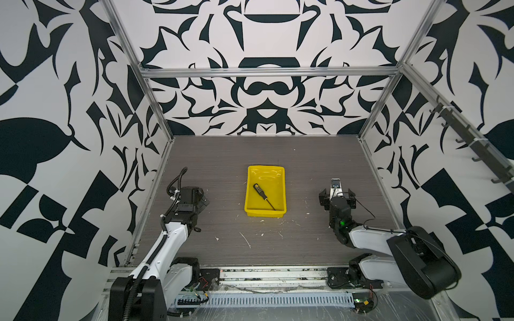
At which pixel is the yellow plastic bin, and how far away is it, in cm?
(265, 196), 95.8 cm
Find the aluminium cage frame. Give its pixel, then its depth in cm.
(460, 118), 65.9 cm
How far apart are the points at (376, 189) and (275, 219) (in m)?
0.54
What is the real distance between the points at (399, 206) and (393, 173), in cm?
16.1
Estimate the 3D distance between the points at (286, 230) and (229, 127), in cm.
68.3
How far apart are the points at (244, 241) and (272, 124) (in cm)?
68.0
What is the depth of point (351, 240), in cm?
64.8
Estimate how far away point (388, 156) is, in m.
1.00
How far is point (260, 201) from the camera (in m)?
0.95
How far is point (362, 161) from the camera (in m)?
1.14
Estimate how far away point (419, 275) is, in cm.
42.0
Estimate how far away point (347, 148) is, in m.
1.21
